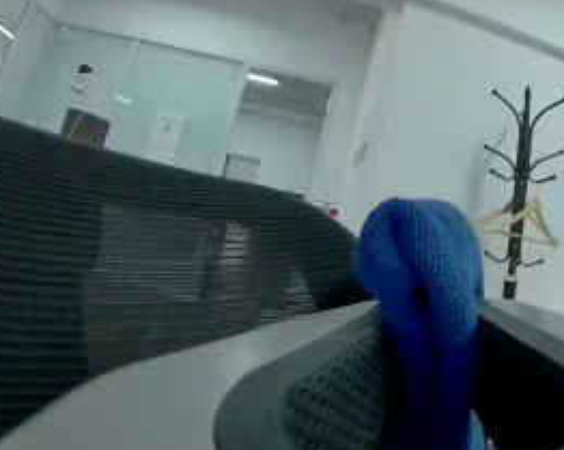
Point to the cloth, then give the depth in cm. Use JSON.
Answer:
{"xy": [427, 352], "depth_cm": 8.7}

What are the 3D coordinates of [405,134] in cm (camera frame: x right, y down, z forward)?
(48.4, -36.2, 122.3)

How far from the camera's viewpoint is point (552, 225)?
3.803 feet

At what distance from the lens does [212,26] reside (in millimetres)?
3065

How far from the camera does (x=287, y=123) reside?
3652mm

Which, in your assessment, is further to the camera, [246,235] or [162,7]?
[162,7]

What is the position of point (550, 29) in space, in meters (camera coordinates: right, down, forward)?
(1.279, -0.975, 1.041)

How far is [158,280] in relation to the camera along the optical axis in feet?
0.503

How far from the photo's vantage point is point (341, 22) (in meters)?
2.952

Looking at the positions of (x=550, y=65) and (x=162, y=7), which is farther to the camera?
(x=162, y=7)

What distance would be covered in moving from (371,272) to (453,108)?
1378 mm

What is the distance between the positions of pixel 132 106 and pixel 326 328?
3733mm

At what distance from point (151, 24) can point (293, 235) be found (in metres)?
3.794

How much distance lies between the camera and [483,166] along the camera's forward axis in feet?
3.891

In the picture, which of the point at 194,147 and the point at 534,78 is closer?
the point at 534,78

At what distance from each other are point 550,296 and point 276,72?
2.974 m

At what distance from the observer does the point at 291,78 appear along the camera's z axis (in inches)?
123.91

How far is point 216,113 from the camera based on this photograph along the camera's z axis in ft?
10.584
